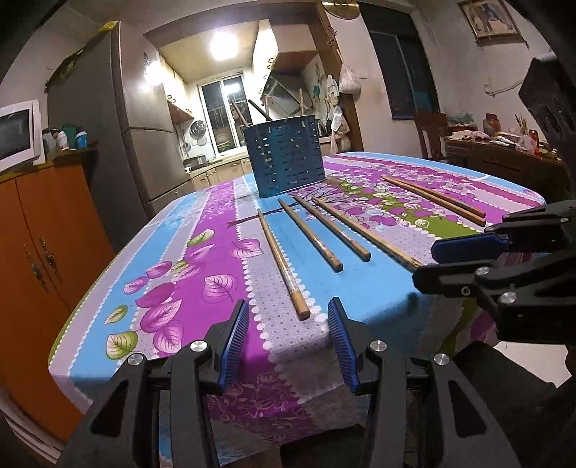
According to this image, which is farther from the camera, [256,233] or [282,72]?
[282,72]

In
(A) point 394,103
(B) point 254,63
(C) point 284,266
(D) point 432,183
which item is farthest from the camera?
(B) point 254,63

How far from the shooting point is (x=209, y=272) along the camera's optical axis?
21.0 cm

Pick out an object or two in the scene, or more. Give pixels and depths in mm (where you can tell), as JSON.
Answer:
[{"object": "flowered tablecloth", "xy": [187, 259], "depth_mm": 249}, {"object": "grey fridge", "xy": [133, 144], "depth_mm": 710}, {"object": "cluttered sideboard", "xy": [504, 158]}, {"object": "blue slotted utensil holder", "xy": [286, 164], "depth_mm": 399}, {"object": "chair", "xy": [430, 133], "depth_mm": 1559}]

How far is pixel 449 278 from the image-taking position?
0.093 m

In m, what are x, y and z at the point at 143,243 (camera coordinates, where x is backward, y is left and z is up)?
(-0.362, 0.276, 0.003)

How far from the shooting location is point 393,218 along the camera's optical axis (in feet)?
0.744

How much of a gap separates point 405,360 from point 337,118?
183.8cm

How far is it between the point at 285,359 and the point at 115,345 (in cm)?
14.8

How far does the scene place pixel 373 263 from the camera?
6.50 inches

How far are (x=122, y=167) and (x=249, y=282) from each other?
96.6cm

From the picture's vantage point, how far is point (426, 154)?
1634 mm

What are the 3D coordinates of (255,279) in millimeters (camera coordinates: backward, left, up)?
(-183, 26, -29)

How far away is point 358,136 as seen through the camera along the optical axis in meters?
1.525

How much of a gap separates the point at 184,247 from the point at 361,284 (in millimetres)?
243

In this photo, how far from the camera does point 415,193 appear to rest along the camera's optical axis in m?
0.279

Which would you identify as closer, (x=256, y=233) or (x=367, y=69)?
(x=256, y=233)

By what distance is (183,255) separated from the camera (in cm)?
26.5
